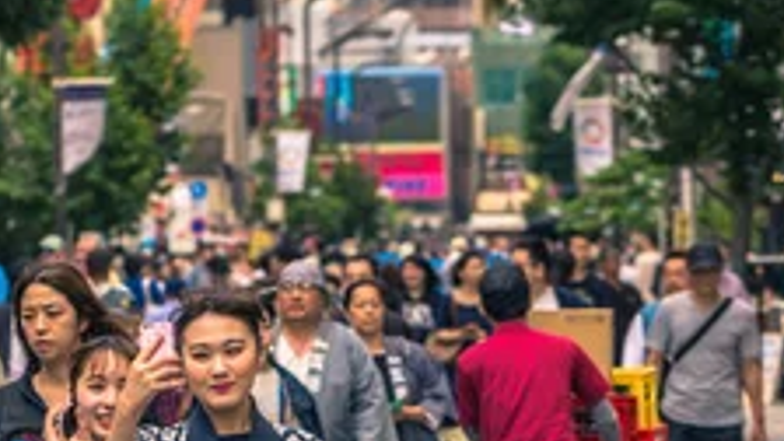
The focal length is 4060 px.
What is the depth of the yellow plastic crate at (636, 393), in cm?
1634.4
